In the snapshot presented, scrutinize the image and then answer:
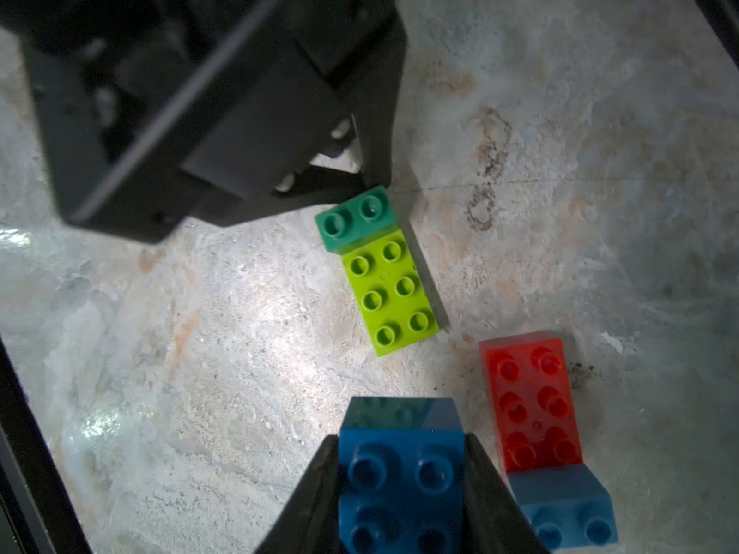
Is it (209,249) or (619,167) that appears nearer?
(619,167)

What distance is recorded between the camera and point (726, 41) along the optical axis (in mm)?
125

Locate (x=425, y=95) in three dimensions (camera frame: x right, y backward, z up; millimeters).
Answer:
(27, -144, 79)

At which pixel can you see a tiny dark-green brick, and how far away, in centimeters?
(355, 218), 12.8 centimeters

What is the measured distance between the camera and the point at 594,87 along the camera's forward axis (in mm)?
132

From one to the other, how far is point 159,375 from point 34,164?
130 millimetres

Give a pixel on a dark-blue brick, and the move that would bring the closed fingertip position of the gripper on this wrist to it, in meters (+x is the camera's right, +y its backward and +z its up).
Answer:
(401, 474), offset (0.000, 0.017, 0.003)

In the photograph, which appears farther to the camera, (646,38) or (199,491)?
(199,491)

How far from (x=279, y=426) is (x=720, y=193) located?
22.6cm

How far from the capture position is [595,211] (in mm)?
133

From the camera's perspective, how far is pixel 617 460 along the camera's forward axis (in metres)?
0.133

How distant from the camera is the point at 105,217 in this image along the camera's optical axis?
5.6cm

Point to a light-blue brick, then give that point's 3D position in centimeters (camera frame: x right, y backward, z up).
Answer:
[566, 503], at (6.9, -10.5, -7.4)

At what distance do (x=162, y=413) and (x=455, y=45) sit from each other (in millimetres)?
223

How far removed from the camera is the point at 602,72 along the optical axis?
131 millimetres

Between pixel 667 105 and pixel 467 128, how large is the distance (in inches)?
3.45

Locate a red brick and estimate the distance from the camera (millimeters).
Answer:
(533, 403), 126 millimeters

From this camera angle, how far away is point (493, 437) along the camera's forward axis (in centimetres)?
14.2

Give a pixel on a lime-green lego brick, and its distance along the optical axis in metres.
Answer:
[391, 290], 0.138 metres

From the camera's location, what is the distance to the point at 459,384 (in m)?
0.144

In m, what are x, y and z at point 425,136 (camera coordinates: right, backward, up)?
(0.027, -0.144, 0.062)
